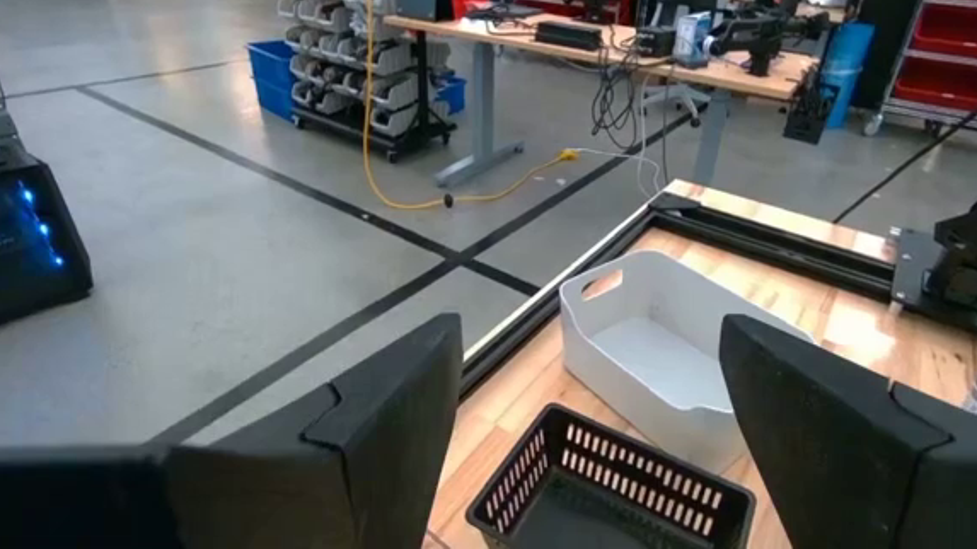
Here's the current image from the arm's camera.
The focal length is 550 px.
### Tell me how much farther the gripper must advance to line up with the black basket near column 583, row 490. I need it in cm. Just the number.
22.7

### Check the wrist cam and decide if the hand goes up or down to aim at the black basket near column 583, row 490.
down

